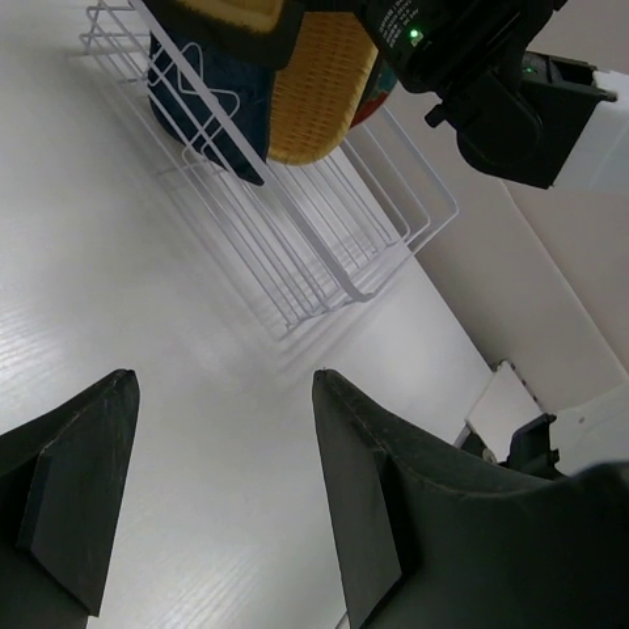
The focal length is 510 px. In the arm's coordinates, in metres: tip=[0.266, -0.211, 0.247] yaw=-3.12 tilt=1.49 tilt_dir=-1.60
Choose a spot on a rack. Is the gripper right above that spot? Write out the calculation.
Rack: at (311, 236)
Where the gripper would land: (20, 527)
Error right in the picture ≈ 0.166 m
Error up in the picture ≈ 0.244 m
Picture right, in the arm's axes = (cos(yaw), sin(yaw)) = (cos(-3.12), sin(-3.12)) = (-1.000, -0.022)
Picture up, in the arm's axes = (-sin(yaw), cos(yaw)) = (0.022, -1.000)
Move = error right * picture right + error up * picture up = 0.166 * (-1.000, -0.022) + 0.244 * (0.022, -1.000) = (-0.161, -0.248) m
Target = tip + move = (0.266, -0.211) + (-0.161, -0.248) = (0.105, -0.459) m
Distance to move = sqrt((-0.161)^2 + (-0.248)^2) = 0.296 m
Lined up (within 0.02 m)? 0.296 >= 0.02, so no
